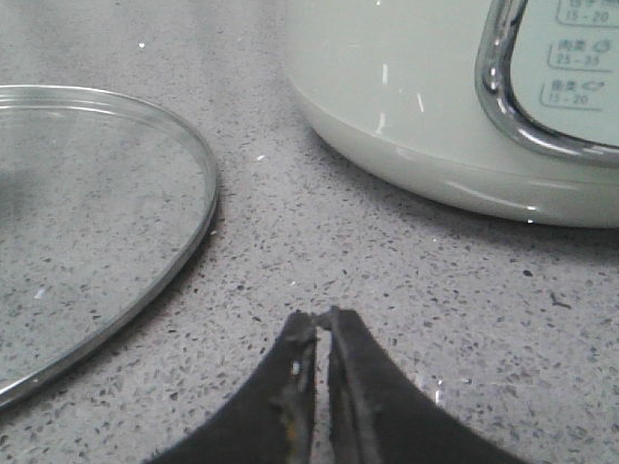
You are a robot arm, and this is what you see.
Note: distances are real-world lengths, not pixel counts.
the spot at pixel column 574, row 446 to the spot at pixel column 416, row 147 dist: 11 centimeters.
camera range to the spot at pixel column 486, row 324: 18 centimeters.
farther from lens, the spot at pixel column 416, row 147 or the spot at pixel column 574, row 446: The spot at pixel column 416, row 147.
camera-to-spot at pixel column 531, row 10 distance: 15 centimeters.
the spot at pixel column 314, row 263 z-depth: 21 centimeters.
